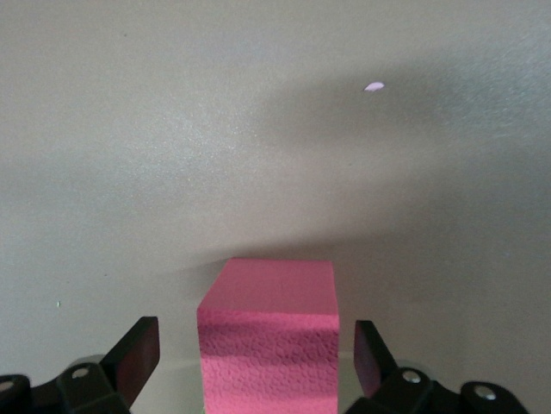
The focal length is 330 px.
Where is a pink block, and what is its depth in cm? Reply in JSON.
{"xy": [269, 312], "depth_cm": 13.8}
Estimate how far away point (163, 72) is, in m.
0.174
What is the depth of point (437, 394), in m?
0.101
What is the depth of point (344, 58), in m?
0.163
